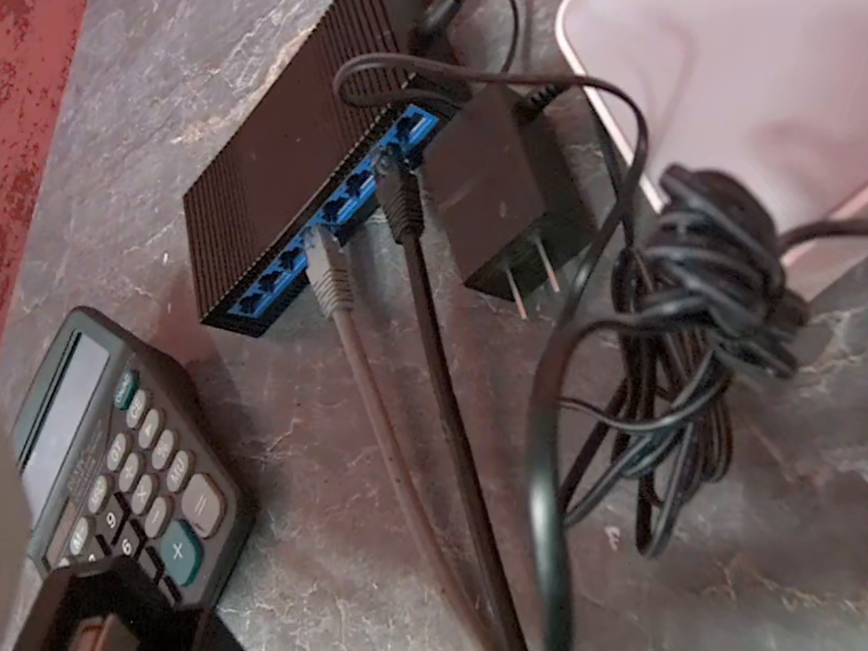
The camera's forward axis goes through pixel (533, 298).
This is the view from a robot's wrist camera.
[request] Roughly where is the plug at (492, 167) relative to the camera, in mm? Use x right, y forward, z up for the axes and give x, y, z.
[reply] (-11, 225, 34)
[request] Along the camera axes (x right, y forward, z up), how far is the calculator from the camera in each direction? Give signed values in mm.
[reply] (-167, 327, -79)
